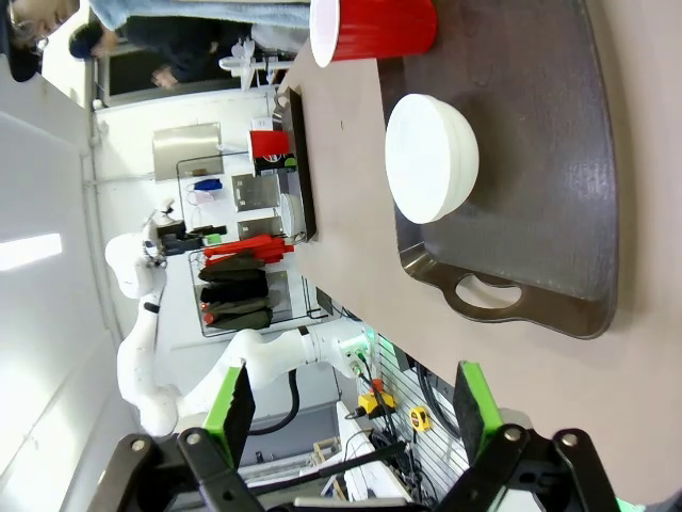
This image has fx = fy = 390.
Operator: which one is more distant the surface at 248,197 or the surface at 669,193
Tell me briefly.
Robot: The farther one is the surface at 248,197.
Operator: At what distance from the camera does the surface at 218,68 appear? No need to be exact. Tell me briefly.
Robot: 3.9 m or so.
Operator: Which of the surface at 201,148 or the surface at 275,352 is the shorter distance from the camera? Tell me briefly.
Robot: The surface at 275,352, I think.
Operator: Estimate the true distance between the surface at 59,413 and the surface at 62,255. No need to be exact. Tell me briefly.
Robot: My estimate is 1.3 m.
Operator: From the camera, how far is the surface at 59,413? No need to be exact. Tell me briefly.
Robot: 2.3 m from the camera.
Operator: Could you check if the surface at 62,255 is closer to the camera than 5.3 m?
Robot: yes
